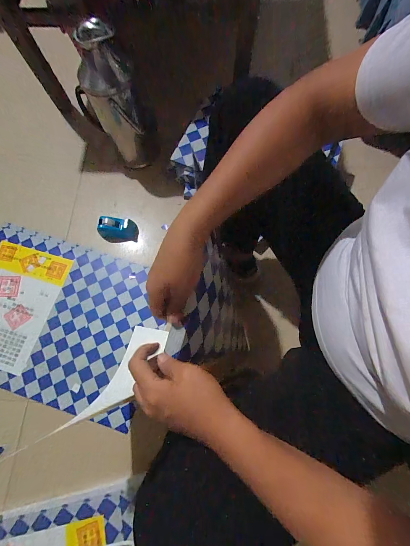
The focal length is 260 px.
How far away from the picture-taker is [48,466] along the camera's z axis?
0.666 m

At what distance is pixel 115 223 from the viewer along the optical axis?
2.655 feet

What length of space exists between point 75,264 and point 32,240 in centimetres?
18.8

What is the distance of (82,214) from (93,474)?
2.665 feet

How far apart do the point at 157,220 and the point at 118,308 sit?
0.343 m

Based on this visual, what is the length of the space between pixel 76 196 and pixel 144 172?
10.43 inches

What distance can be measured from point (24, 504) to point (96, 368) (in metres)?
0.339

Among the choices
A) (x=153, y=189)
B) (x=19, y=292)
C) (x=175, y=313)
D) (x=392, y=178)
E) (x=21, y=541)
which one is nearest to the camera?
(x=392, y=178)

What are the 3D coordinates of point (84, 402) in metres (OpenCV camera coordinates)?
(-0.331, 0.357, 0.704)

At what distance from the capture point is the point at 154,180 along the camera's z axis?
1025 millimetres

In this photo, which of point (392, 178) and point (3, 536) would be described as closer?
point (392, 178)

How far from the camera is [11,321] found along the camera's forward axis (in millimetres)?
784

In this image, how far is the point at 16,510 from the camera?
2.053 ft

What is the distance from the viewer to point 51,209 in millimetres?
942

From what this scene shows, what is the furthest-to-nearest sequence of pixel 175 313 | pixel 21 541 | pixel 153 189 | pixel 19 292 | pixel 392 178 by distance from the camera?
1. pixel 153 189
2. pixel 19 292
3. pixel 21 541
4. pixel 175 313
5. pixel 392 178

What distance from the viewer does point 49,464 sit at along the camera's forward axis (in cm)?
66.9

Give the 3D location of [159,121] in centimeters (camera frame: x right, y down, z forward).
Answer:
(-14.0, -46.9, 79.4)

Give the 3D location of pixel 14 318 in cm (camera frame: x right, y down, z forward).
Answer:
(-58.4, 14.1, 78.6)

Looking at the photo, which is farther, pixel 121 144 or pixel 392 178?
pixel 121 144

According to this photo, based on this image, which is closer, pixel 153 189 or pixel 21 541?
pixel 21 541

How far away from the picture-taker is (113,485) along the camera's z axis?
0.641m

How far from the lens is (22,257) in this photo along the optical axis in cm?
85.8
